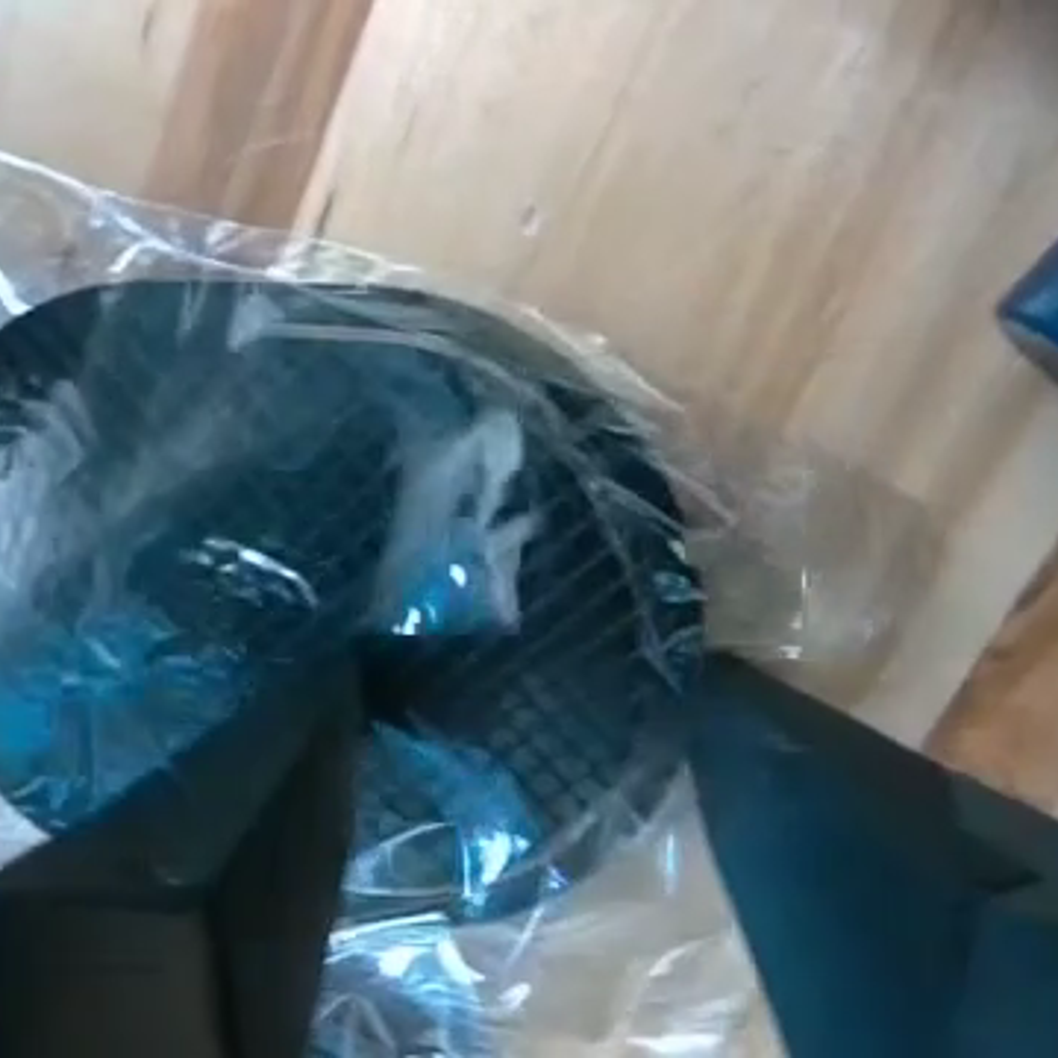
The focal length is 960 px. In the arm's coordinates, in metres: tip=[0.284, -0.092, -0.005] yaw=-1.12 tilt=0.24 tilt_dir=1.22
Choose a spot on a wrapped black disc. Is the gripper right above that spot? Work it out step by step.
Wrapped black disc: at (283, 559)
Going straight down, the gripper lands at: (519, 703)
Gap right in the picture ≈ -0.022 m
Gap up in the picture ≈ 0.018 m
Picture right, in the arm's axes = (cos(yaw), sin(yaw)) = (cos(-1.12), sin(-1.12)) = (0.436, -0.900)
Picture up, in the arm's axes = (-sin(yaw), cos(yaw)) = (0.900, 0.436)
Move = gap right × picture right + gap up × picture up = -0.022 × (0.436, -0.900) + 0.018 × (0.900, 0.436) = (0.007, 0.028) m
New position = tip + move = (0.284, -0.092) + (0.007, 0.028) = (0.291, -0.064) m
Distance to move = √(0.007² + 0.028²) = 0.029 m
Lined up (within 0.02 m)? 0.029 ≥ 0.02, so no
